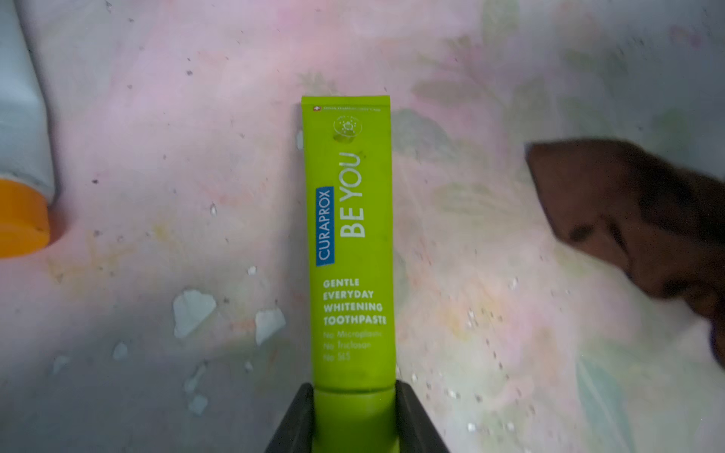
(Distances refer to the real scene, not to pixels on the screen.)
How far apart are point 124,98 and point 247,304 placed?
124mm

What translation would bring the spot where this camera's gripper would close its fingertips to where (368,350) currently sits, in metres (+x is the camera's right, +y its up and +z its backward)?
(0.004, 0.016, 0.011)

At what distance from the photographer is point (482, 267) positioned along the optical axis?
0.135 meters

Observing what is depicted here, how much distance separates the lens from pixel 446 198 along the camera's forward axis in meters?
0.142

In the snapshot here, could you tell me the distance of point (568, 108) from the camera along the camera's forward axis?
16.7cm

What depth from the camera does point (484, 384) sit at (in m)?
0.122

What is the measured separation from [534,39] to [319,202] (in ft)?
0.649

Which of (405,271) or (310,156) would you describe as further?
(405,271)

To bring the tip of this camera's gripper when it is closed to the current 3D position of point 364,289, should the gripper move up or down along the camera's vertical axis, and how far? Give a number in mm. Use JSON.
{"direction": "up", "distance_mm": 34}

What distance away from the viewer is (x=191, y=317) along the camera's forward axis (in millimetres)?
115

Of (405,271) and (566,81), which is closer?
(405,271)

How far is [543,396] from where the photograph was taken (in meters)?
0.124

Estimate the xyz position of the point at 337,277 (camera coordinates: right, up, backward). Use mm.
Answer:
(-7, -13, -91)

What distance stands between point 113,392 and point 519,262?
0.199m

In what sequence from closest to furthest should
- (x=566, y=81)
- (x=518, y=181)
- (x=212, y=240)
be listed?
1. (x=212, y=240)
2. (x=518, y=181)
3. (x=566, y=81)

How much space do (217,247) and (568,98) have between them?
0.233 metres

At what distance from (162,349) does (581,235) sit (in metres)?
0.223

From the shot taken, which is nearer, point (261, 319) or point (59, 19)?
point (261, 319)

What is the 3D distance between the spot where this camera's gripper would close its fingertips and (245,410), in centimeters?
5.3

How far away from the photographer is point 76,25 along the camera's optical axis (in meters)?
0.141

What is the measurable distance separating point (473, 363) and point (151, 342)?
5.84 inches

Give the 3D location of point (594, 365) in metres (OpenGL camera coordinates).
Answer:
(0.124, -0.061, -0.131)

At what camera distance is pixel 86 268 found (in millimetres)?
115

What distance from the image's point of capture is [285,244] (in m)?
0.127

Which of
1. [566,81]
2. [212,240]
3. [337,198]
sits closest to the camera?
[337,198]

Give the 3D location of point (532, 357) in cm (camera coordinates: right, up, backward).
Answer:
(8.9, -5.6, -12.8)

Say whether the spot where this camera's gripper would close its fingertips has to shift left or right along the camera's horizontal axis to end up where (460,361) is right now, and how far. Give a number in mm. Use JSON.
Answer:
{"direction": "right", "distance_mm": 51}
